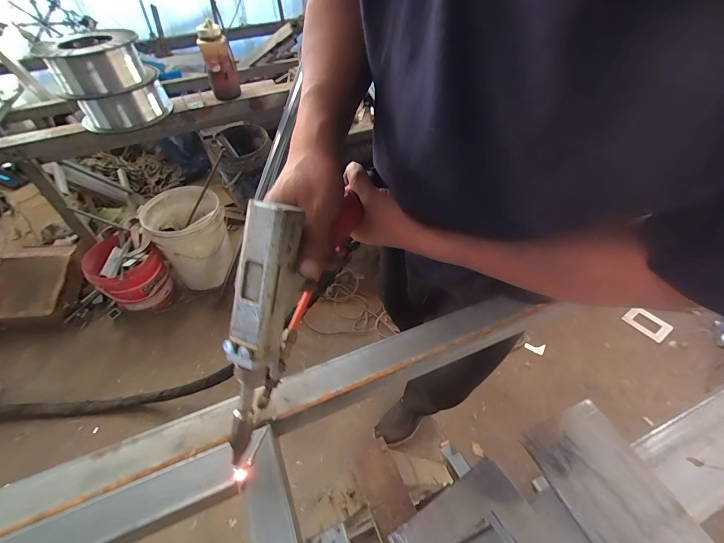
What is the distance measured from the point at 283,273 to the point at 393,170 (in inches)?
6.43

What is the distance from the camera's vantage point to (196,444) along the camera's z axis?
343 mm

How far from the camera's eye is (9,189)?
6.661 ft

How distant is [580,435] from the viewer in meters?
0.36

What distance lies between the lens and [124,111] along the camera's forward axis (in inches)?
40.85

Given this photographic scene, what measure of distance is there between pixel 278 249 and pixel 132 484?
27.6 cm

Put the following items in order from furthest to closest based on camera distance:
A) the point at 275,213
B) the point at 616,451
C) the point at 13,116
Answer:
the point at 13,116, the point at 616,451, the point at 275,213

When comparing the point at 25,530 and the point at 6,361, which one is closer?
the point at 25,530

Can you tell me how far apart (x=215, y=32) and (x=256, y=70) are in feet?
3.41

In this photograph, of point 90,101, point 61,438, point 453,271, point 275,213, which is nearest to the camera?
point 275,213

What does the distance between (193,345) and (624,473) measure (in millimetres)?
1421

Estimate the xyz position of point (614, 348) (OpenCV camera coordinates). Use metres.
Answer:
(1.027, 0.314, 1.377)

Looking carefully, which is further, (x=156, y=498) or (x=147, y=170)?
(x=147, y=170)

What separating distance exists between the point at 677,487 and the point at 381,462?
31.0 cm

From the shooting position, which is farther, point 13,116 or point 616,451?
point 13,116

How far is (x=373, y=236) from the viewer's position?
0.38m

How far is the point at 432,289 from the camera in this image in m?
0.57

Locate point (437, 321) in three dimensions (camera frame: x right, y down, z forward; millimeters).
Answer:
(97, 65, 437)

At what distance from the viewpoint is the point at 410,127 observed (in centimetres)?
30.1

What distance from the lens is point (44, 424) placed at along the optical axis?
4.001 ft

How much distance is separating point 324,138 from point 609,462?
43.7cm

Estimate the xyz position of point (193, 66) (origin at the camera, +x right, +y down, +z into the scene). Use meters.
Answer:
(-1.063, -1.296, 2.137)

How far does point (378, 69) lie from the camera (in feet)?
1.03
